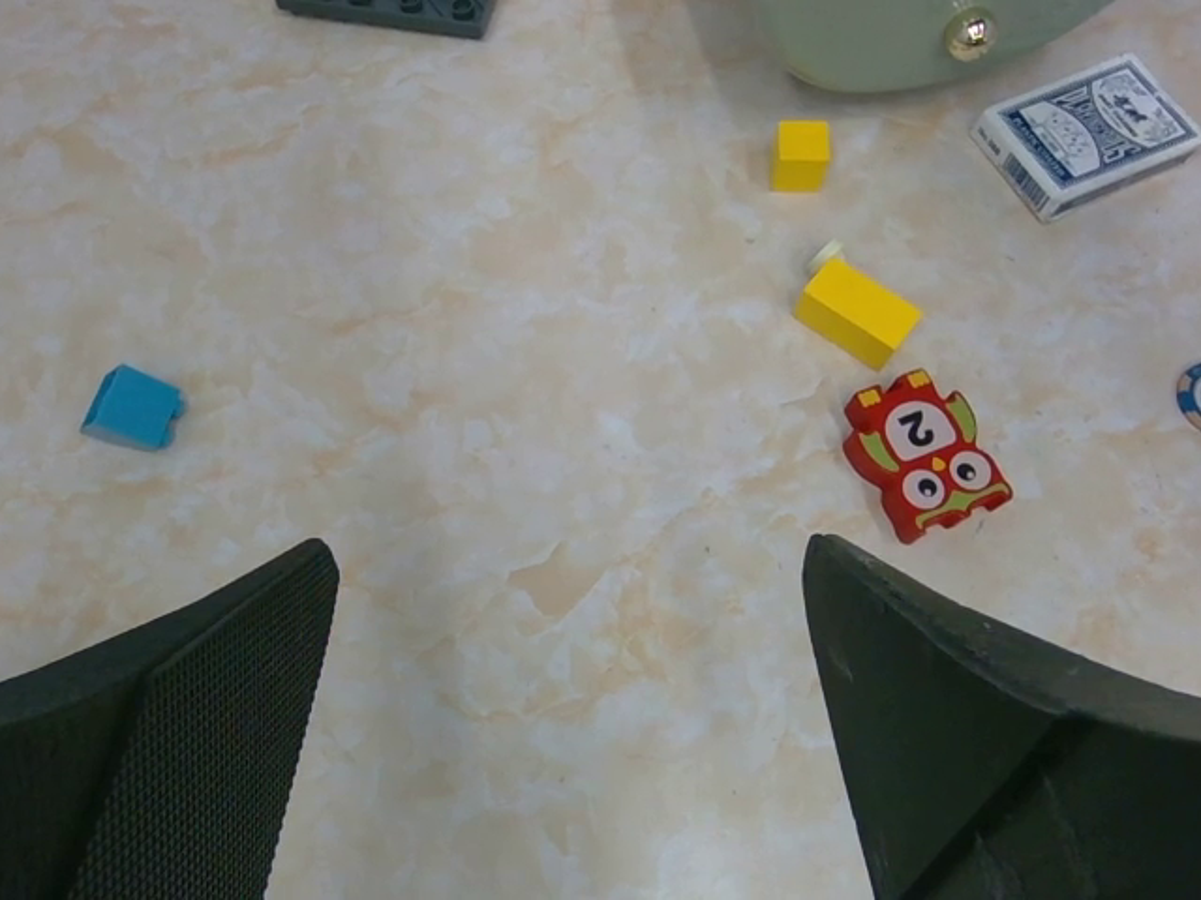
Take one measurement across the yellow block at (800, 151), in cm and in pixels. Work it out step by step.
True size ≈ 3.3 cm
Edge pixels: (800, 122), (800, 190)
Size in pixels = 190 − 122 = 68 px
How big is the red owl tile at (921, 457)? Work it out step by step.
True size ≈ 6.6 cm
Edge pixels: (886, 389), (955, 524)
Size in pixels = √((955 − 886)² + (524 − 389)²) = 152 px
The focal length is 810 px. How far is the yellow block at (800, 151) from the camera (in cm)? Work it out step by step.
Depth = focal length × true size / size in pixels = 810 × 3.3 / 68 = 39.3 cm
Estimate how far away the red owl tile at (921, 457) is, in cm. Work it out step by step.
Depth = focal length × true size / size in pixels = 810 × 6.6 / 152 = 35.2 cm
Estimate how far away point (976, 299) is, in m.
0.400
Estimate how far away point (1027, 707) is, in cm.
7.6
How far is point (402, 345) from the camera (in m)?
0.406
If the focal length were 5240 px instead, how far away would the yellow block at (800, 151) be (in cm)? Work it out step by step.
Depth = focal length × true size / size in pixels = 5240 × 3.3 / 68 = 254.3 cm
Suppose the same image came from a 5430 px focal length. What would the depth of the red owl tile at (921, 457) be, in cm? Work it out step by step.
Depth = focal length × true size / size in pixels = 5430 × 6.6 / 152 = 235.8 cm
